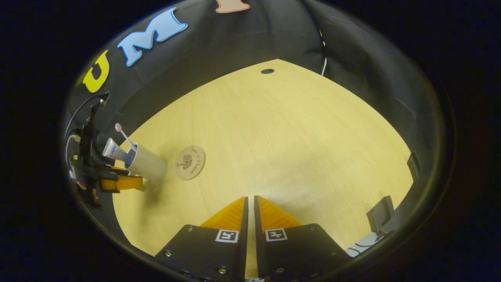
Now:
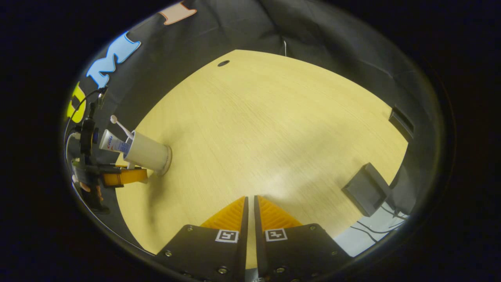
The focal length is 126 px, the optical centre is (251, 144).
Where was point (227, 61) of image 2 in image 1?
[271, 70]
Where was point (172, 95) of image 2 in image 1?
[205, 91]
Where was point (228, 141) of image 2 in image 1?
[278, 160]
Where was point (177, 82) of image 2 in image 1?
[211, 78]
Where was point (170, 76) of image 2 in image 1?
[206, 70]
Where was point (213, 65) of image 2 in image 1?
[252, 69]
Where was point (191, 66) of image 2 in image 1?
[230, 65]
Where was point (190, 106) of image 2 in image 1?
[229, 109]
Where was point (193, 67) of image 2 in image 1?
[232, 66]
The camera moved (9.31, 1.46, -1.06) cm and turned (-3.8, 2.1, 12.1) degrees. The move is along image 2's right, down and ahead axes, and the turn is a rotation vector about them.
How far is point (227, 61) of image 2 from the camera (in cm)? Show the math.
Same point in image 1: (271, 70)
Lens distortion: too large to triangulate
Depth ≈ 44.0 cm
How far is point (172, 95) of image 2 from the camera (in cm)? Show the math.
Same point in image 1: (205, 91)
Lens distortion: too large to triangulate
Depth ≈ 46.2 cm
